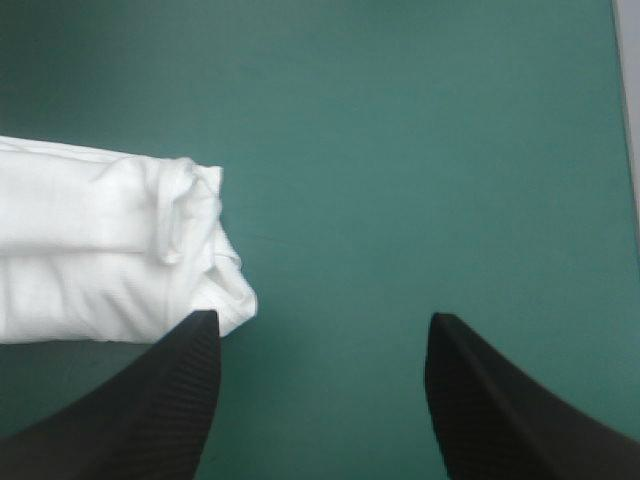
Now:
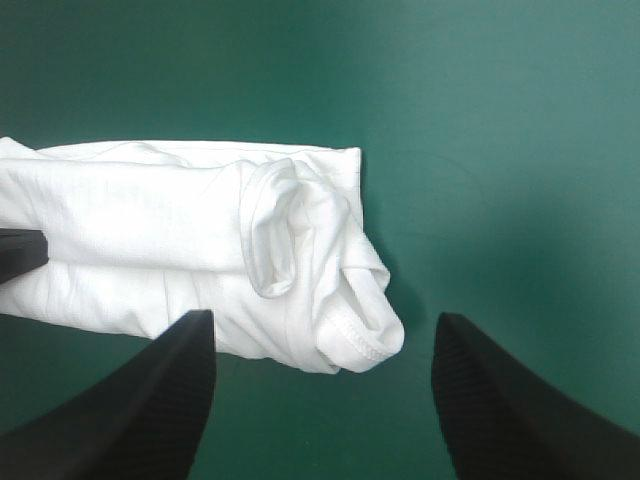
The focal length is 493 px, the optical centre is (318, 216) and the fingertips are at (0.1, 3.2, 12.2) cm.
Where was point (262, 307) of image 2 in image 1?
[144, 281]
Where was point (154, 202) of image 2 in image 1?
[32, 186]
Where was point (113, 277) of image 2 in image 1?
out of view
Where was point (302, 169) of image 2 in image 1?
[191, 170]
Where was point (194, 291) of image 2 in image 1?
[52, 276]
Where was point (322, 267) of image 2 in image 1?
[201, 248]
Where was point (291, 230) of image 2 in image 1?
[181, 216]
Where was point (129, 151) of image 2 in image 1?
out of view
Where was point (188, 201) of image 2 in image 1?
[78, 184]
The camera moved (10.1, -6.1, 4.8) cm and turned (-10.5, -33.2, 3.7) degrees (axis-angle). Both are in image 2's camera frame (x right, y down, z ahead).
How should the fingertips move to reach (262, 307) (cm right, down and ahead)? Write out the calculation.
Match in image 1: (144, 281)
Lens distortion: small
With the camera's turn undone = (144, 281) rotated by (10.5, 33.2, -3.7) degrees = (441, 189)
Shift in x = 441 - 262 = 179 px
Pixels from centre = 441 - 318 = 123 px
Depth = (focal length · move right - pixels from centre · move ahead) / shift = (493 · 10.1 - 123 · 4.8) / 179 = (4979.3 - 590.4) / 179 = 4388.9 / 179 = 24.5 cm
Right of the camera = (x - centre x) · depth / focal length = (262 - 318) · 24.5 / 493 = -2.8 cm
Down from the camera = (y - centre y) · depth / focal length = (307 - 216) · 24.5 / 493 = 4.5 cm
Offset = (right, down, depth) - fingertips = (-2.8, 4.5, 24.5) - (0.1, 3.2, 12.2) = (-2.9, 1.3, 12.3) cm
Between the fingers? no
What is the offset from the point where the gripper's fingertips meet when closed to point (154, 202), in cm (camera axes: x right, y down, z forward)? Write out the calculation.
Match in image 1: (32, 186)
Lens distortion: small
With the camera's turn undone = (32, 186) rotated by (10.5, 33.2, -3.7) degrees = (338, 109)
Shift in x = 338 - 154 = 184 px
Pixels from centre = 338 - 318 = 20 px
Depth = (focal length · move right - pixels from centre · move ahead) / shift = (493 · 10.1 - 20 · 4.8) / 184 = (4979.3 - 96) / 184 = 4883.3 / 184 = 26.5 cm
Right of the camera = (x - centre x) · depth / focal length = (154 - 318) · 26.5 / 493 = -8.8 cm
Down from the camera = (y - centre y) · depth / focal length = (202 - 216) · 26.5 / 493 = -0.8 cm
Offset = (right, down, depth) - fingertips = (-8.8, -0.8, 26.5) - (0.1, 3.2, 12.2) = (-8.9, -4.0, 14.3) cm
Between the fingers? no
